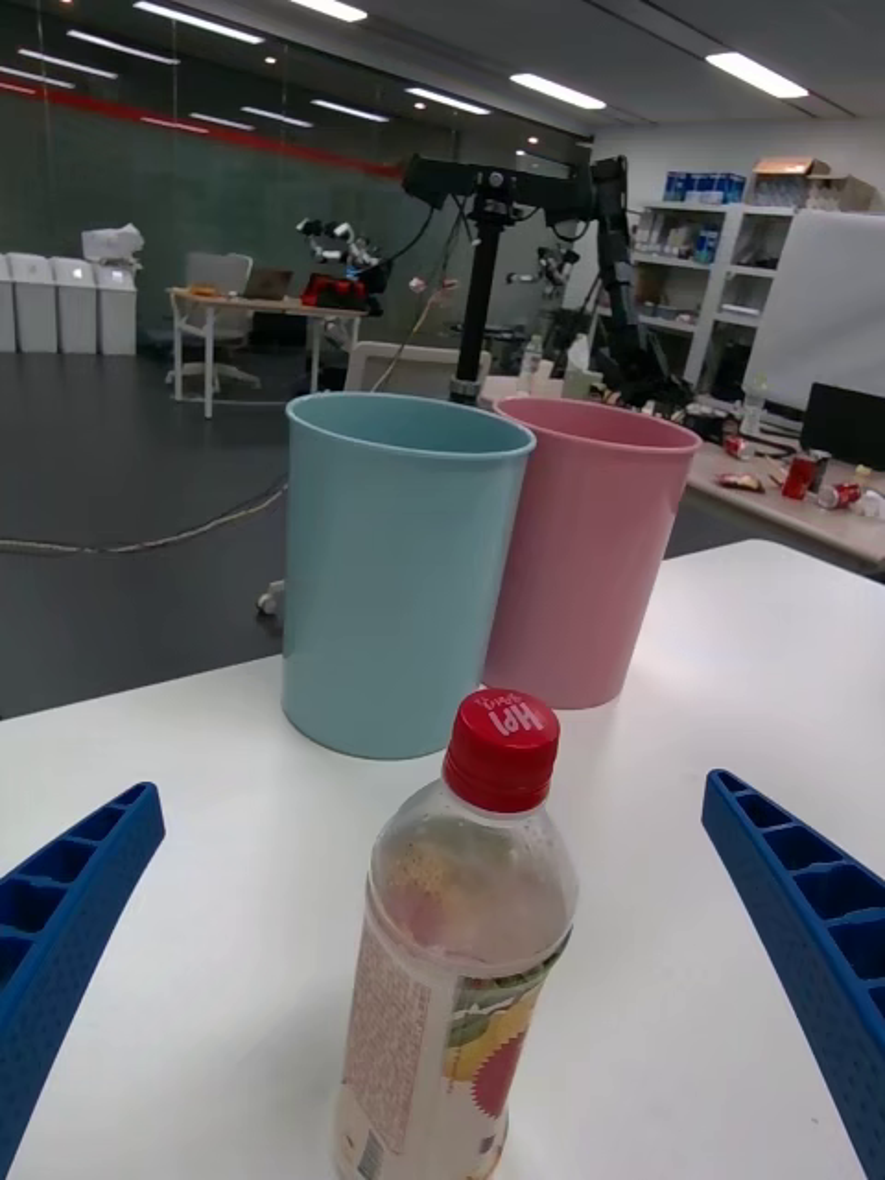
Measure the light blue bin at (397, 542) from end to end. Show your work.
Real size ≈ 26.8 cm
Opposite edges: (405, 757), (411, 398)
Size in pixels = √((411 − 405)² + (757 − 398)²) = 359 px
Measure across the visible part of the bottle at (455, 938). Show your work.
Real size ≈ 6.1 cm
Opposite edges: (363, 926), (558, 953)
Size in pixels = √((558 − 363)² + (953 − 926)²) = 197 px
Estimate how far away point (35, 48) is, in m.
5.413
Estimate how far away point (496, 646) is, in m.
0.594
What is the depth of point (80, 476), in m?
3.495
